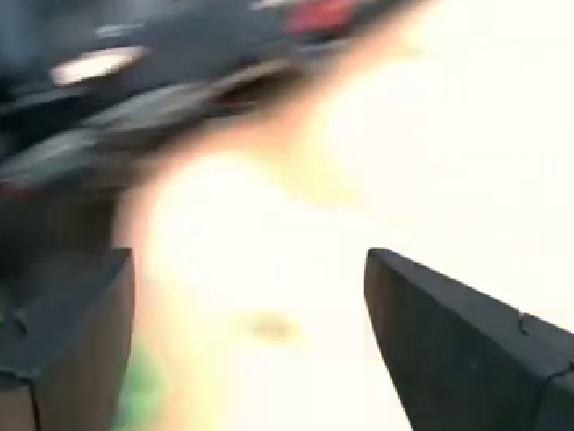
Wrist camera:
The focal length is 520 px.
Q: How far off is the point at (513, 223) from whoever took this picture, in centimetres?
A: Maybe 38.1 cm.
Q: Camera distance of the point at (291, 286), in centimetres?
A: About 37.1 cm.
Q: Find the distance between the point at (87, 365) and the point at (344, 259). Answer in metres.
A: approx 0.312 m
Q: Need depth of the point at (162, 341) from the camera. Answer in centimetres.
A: Somewhere near 35.8 cm.
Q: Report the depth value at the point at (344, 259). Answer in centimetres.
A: Estimated at 37.9 cm.
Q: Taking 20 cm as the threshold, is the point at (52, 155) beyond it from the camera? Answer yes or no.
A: no
